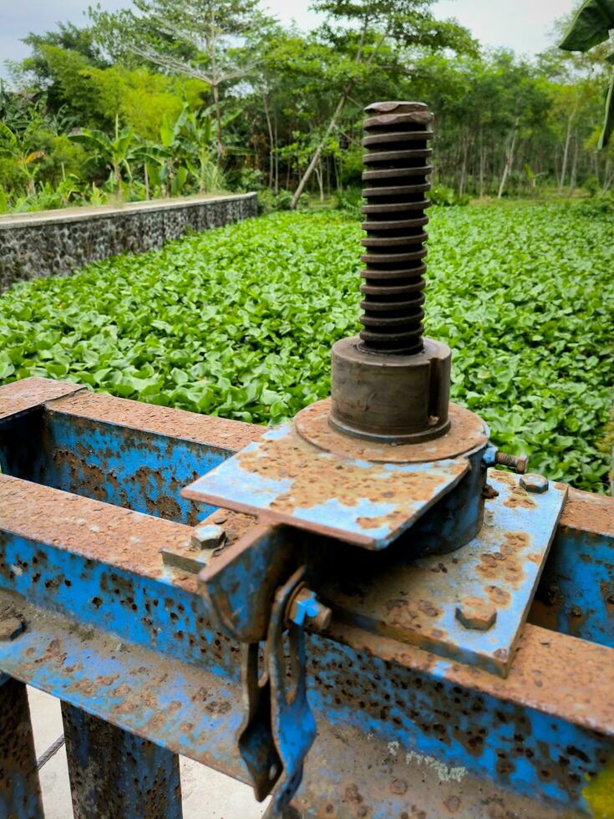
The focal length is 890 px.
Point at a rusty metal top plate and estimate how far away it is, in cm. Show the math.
Location: (327, 489)
Edge pixels: (184, 489), (444, 494)
Apparent size = sqrt((444 - 184)**2 + (494 - 489)**2) = 260 px
True size ~ 16.4 cm
Distance from the camera = focal length * true size / apparent size = 890 * 16.4 / 260 = 56.1 cm
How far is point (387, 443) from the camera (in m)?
0.633
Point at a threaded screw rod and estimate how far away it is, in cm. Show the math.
Location: (395, 225)
Edge pixels: (390, 353), (398, 102)
Apparent size = sqrt((398 - 390)**2 + (353 - 102)**2) = 251 px
True size ~ 18.4 cm
Distance from the camera = focal length * true size / apparent size = 890 * 18.4 / 251 = 65.2 cm
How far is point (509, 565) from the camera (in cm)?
61.7
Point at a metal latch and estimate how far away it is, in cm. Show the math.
Location: (279, 694)
Edge pixels: (272, 811), (297, 569)
Apparent size = sqrt((297 - 272)**2 + (811 - 569)**2) = 243 px
True size ~ 14.2 cm
Distance from the camera = focal length * true size / apparent size = 890 * 14.2 / 243 = 52.0 cm
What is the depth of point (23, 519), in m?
0.701
